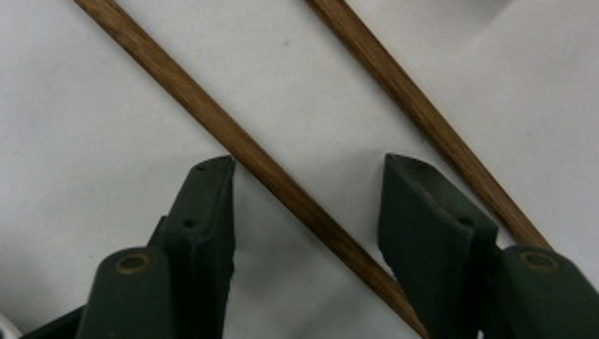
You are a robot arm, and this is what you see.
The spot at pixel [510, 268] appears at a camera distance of seven centimetres.
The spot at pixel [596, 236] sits eleven centimetres from the camera.
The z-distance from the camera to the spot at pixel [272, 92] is eleven centimetres.
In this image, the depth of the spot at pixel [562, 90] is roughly eleven centimetres.
